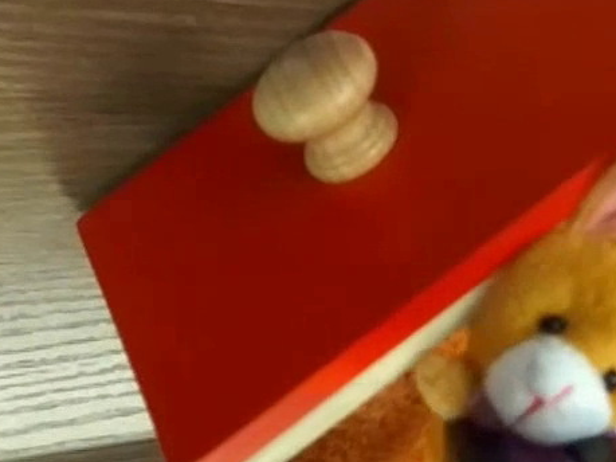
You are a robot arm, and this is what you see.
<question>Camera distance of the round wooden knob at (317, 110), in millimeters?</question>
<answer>179 millimeters</answer>
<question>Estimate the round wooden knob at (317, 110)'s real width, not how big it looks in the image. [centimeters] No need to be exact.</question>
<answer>3 centimeters</answer>
